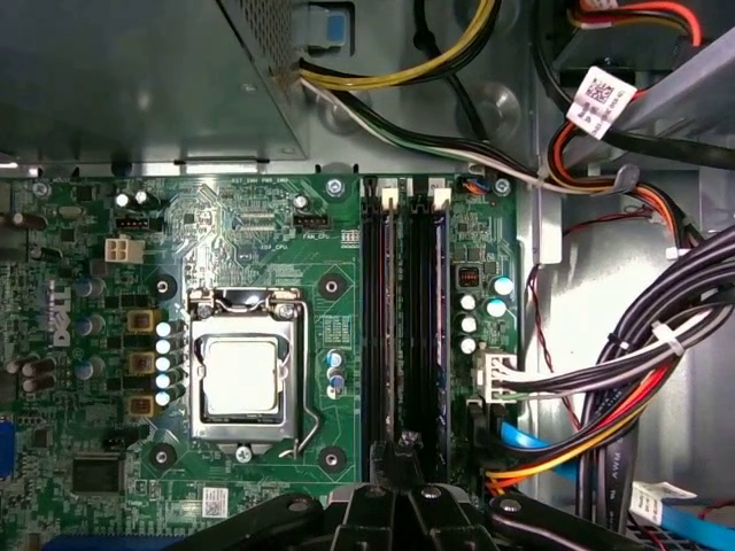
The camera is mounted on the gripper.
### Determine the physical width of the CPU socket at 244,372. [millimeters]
49 mm

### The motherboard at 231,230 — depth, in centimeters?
20.1 cm

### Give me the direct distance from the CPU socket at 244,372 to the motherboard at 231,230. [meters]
0.062 m

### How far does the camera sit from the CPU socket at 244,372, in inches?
7.6 in

